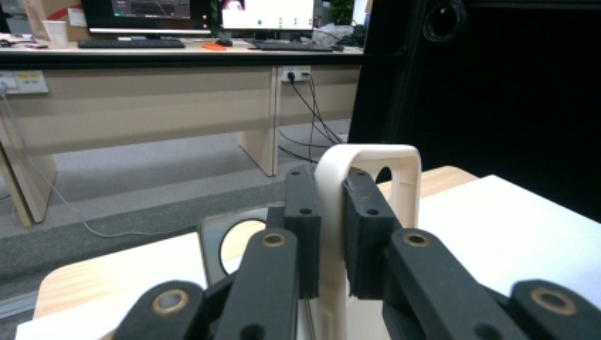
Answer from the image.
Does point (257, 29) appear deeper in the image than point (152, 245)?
yes
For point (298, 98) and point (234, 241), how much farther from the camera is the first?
1.313 meters
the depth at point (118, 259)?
0.410 meters
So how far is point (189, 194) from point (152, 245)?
1.328 meters
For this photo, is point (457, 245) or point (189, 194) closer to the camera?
point (457, 245)
